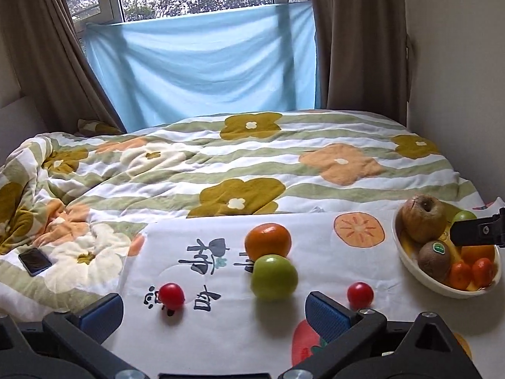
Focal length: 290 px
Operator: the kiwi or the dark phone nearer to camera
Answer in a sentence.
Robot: The kiwi sits closer.
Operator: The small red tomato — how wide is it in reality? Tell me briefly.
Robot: Looks like 35mm.
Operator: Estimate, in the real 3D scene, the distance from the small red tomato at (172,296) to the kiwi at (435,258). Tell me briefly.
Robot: Roughly 343mm.
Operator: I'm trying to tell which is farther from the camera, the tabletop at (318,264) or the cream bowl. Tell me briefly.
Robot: the tabletop
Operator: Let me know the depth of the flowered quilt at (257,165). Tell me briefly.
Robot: Maybe 946mm.
